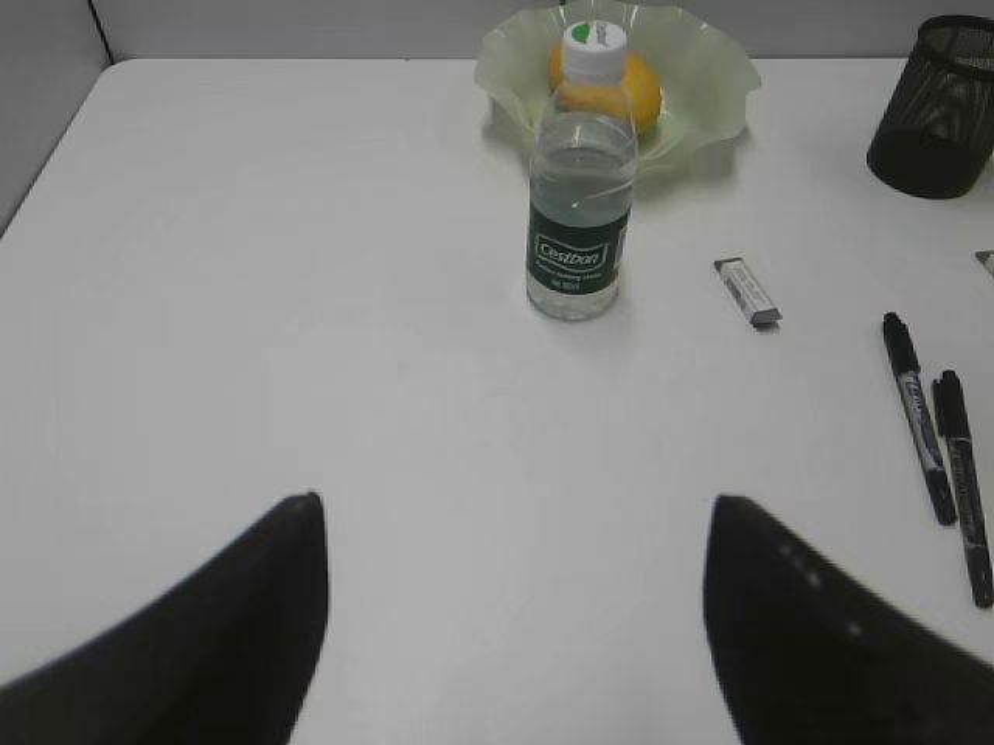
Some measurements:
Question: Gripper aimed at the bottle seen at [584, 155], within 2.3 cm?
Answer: no

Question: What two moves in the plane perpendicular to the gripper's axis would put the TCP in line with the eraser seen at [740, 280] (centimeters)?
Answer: Move the gripper 15.1 cm right and 6.1 cm down.

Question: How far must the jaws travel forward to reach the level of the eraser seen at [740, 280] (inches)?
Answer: 14.8 in forward.

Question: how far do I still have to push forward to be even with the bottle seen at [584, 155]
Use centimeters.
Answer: Estimated 30.7 cm.

